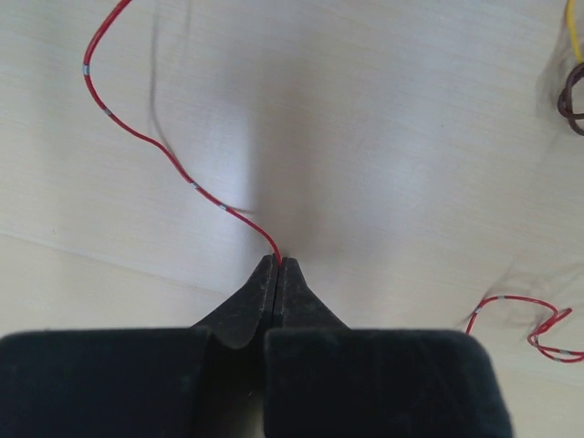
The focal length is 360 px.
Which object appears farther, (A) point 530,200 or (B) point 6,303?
(B) point 6,303

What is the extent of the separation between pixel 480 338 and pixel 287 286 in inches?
4.71

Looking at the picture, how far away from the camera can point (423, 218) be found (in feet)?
0.471

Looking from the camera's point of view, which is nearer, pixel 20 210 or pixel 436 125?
pixel 436 125

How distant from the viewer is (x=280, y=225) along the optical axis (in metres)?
0.148

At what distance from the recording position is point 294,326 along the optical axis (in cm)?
7.7

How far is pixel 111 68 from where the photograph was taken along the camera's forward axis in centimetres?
12.2

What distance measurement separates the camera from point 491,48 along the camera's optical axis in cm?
11.5

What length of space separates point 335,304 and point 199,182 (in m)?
0.082

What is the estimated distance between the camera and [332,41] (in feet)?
0.380

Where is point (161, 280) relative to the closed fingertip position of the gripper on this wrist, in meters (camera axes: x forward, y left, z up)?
(0.014, 0.055, -0.010)

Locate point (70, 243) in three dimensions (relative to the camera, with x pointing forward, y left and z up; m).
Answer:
(0.156, 0.099, -0.008)

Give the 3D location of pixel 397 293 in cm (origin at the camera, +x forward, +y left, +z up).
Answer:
(16.1, -4.6, -3.1)

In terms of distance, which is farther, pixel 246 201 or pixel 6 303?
pixel 6 303

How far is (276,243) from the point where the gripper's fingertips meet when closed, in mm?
9

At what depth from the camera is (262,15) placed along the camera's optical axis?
11.3cm

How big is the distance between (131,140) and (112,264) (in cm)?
6.0

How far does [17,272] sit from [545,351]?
25.5 cm

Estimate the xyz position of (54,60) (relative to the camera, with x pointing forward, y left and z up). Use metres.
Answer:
(0.122, 0.083, 0.056)

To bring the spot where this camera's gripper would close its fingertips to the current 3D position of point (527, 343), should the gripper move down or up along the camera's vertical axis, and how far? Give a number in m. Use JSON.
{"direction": "down", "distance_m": 0.042}

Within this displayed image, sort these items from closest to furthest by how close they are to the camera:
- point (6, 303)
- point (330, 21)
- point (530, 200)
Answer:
point (330, 21) → point (530, 200) → point (6, 303)

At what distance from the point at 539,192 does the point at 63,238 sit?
19.8 centimetres

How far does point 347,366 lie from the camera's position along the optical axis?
0.104 ft

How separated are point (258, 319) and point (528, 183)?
0.117 meters

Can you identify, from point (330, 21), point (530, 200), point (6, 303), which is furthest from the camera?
point (6, 303)

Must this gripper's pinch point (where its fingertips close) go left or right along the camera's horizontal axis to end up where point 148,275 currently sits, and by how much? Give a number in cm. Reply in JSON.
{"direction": "left", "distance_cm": 6.1}

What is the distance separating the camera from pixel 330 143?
13.1 cm
